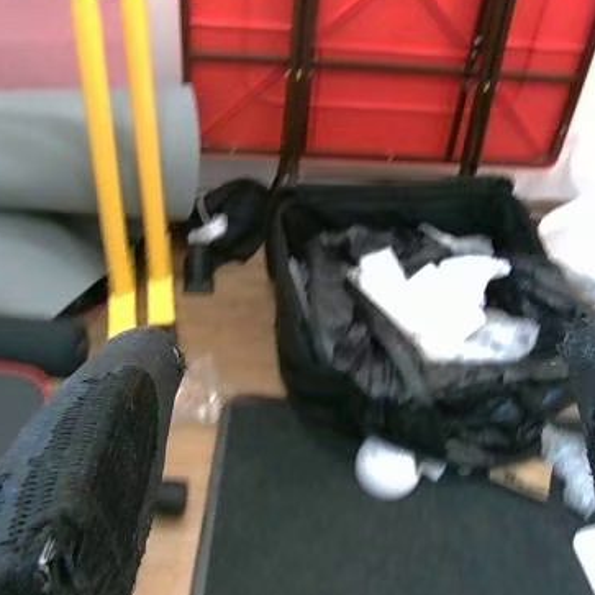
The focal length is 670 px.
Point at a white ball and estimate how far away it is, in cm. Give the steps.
Position in the image: (387, 464)
Endpoints: (356, 459), (416, 484)
Span in the image = √((416 − 356)² + (484 − 459)²) = 65 px
True span ≈ 10.2 cm
Distance from the camera = focal length × true span ÷ span in the image = 670 × 10.2 ÷ 65 = 105.1 cm
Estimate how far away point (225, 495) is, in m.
1.03
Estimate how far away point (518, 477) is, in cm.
108.4
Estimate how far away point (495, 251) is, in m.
1.27
